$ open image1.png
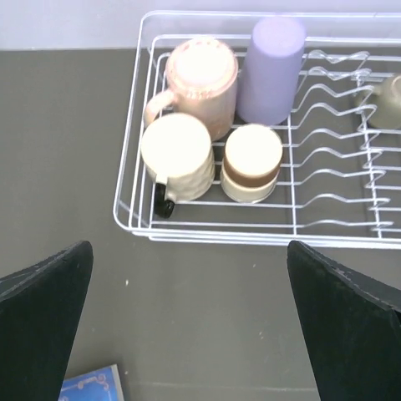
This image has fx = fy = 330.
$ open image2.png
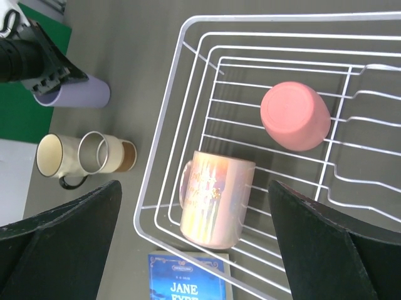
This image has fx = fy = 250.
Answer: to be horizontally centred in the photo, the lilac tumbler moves right.
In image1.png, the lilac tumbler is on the right.
